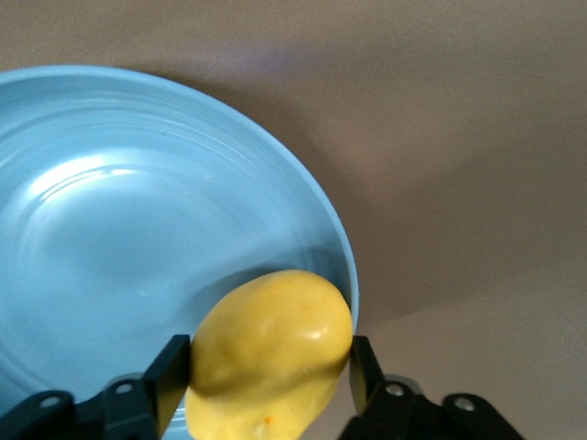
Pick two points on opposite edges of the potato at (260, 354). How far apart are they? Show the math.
Real span ≈ 6.3 cm
Opposite edges: (191, 354), (348, 354)
Span in the image = 348 - 191 = 157 px
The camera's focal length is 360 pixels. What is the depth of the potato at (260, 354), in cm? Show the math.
Depth = focal length · real span / span in the image = 360 · 6.3 / 157 = 14.4 cm
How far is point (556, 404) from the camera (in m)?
0.21
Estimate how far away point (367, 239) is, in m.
0.17
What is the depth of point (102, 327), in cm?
17.5
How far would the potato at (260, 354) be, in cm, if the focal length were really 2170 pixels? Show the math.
Depth = focal length · real span / span in the image = 2170 · 6.3 / 157 = 87.1 cm
